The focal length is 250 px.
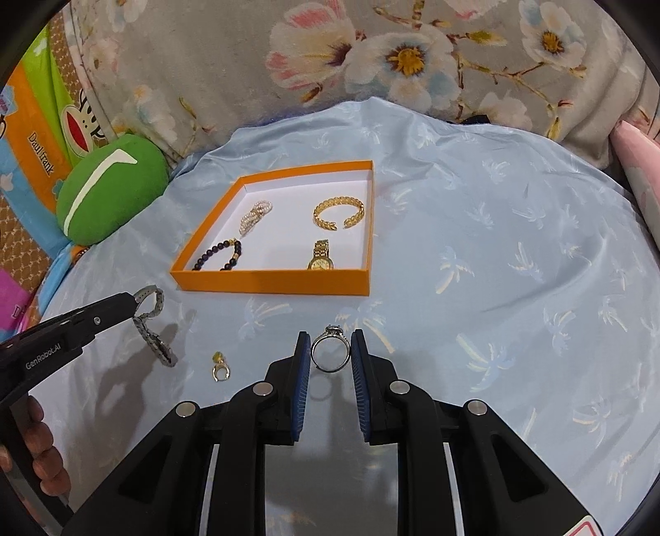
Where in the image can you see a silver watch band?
[152, 330]

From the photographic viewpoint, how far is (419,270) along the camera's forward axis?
219 mm

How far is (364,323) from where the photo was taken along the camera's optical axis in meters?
0.19

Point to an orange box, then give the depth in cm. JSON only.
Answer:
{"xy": [268, 280], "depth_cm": 21.3}

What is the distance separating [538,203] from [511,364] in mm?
244

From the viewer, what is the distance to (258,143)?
17.38 inches

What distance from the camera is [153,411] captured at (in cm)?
15.8

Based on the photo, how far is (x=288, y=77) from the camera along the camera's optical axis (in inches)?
14.73

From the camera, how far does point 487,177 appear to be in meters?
0.29

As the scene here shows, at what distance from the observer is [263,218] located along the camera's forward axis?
31.9 centimetres

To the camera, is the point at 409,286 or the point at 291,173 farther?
the point at 291,173

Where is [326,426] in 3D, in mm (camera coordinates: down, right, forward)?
(96, -3, 144)

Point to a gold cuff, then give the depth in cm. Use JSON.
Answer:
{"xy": [338, 213], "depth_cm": 29.6}

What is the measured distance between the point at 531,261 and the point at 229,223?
372 mm

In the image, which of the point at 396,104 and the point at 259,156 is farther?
the point at 259,156

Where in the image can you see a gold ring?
(220, 367)

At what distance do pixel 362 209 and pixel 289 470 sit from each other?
0.26 meters

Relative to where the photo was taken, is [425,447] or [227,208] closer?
[425,447]

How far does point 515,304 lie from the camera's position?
174 mm

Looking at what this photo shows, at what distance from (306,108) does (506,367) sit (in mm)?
531

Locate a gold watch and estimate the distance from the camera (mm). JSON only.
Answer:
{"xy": [319, 255], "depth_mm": 233}

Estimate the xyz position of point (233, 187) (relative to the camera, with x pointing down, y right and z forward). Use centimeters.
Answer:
(-13.5, -14.7, 34.6)

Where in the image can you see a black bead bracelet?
[218,254]
